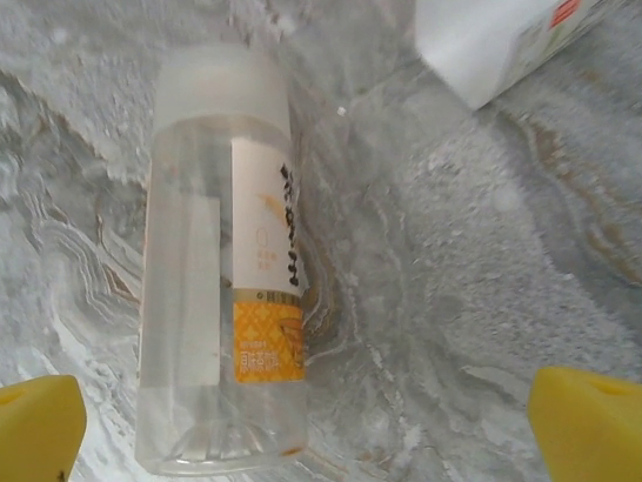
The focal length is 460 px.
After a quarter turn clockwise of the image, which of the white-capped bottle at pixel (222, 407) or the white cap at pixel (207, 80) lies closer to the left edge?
The white-capped bottle
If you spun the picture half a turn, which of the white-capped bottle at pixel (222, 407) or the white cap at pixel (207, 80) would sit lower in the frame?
The white cap
